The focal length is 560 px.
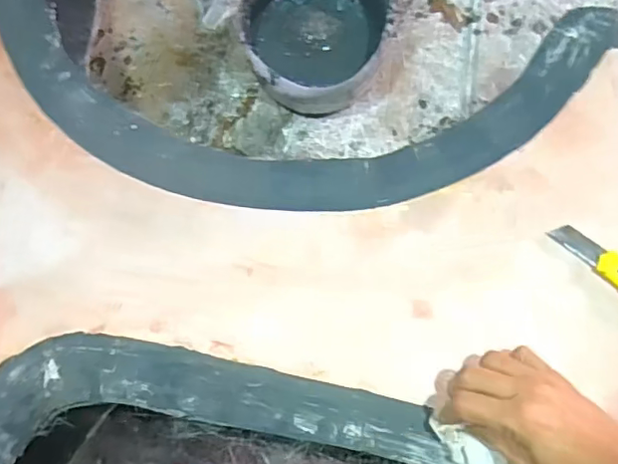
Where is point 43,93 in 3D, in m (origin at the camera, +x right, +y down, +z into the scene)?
(-0.253, -0.132, 0.538)

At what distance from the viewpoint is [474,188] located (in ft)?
1.601

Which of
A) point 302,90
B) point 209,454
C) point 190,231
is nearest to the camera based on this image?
point 190,231

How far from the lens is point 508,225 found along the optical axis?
477 millimetres

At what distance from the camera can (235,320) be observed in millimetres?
464

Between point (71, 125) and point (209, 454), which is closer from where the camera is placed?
point (71, 125)

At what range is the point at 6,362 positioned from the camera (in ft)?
1.510

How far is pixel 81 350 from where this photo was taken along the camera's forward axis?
0.466 meters

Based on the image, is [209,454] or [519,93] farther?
[209,454]

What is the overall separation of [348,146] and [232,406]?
0.372 m

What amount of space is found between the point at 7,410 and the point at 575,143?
20.90 inches

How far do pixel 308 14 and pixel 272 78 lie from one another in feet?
0.378

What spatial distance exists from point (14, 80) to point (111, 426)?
3.283 feet

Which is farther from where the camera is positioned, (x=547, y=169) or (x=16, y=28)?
(x=16, y=28)

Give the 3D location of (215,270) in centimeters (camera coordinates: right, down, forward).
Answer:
(-7.9, 3.2, 47.6)

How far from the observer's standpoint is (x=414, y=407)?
444mm

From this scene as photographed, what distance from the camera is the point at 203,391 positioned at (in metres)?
0.457

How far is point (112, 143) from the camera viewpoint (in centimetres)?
51.7

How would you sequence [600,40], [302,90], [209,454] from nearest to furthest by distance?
1. [600,40]
2. [302,90]
3. [209,454]

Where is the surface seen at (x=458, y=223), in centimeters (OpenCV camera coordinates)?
(12.7, -0.7, 47.8)

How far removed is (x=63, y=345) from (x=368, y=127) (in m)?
0.435

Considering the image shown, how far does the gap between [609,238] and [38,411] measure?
494 millimetres

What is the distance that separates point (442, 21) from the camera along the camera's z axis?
0.738 m
